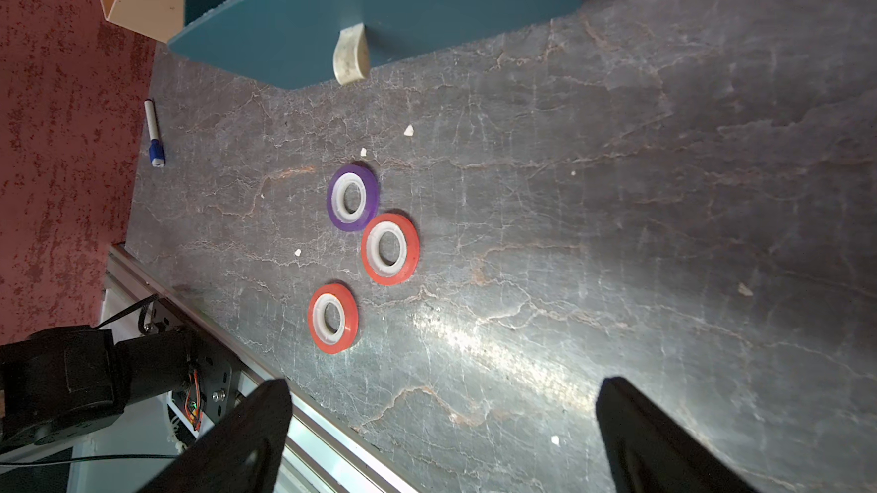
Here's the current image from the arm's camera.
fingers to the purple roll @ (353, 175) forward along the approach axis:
0.20 meters
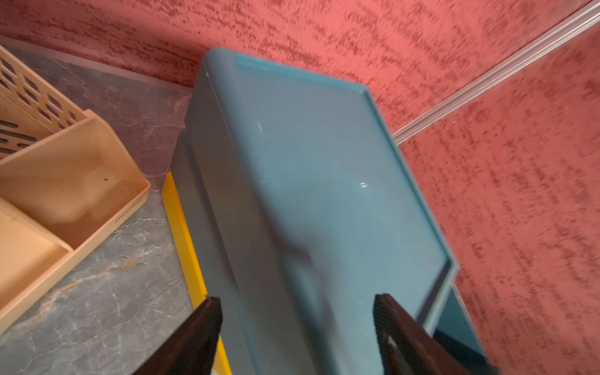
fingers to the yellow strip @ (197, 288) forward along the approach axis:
0.09 meters
